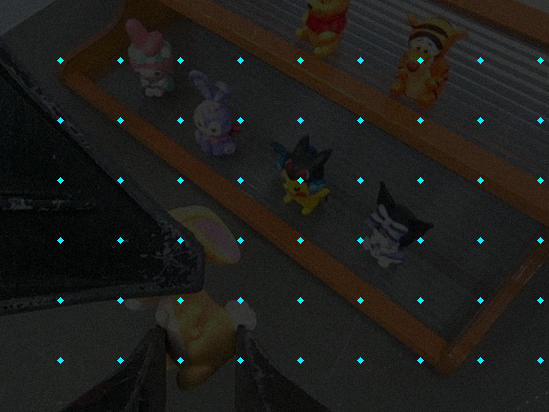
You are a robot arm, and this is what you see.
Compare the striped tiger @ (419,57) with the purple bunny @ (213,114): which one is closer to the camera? the striped tiger
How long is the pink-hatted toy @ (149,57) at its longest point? around 2.7 inches
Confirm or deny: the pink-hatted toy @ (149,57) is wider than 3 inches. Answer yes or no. no
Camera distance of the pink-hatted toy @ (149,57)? around 18.0 inches
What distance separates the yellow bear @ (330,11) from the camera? around 11.3 inches
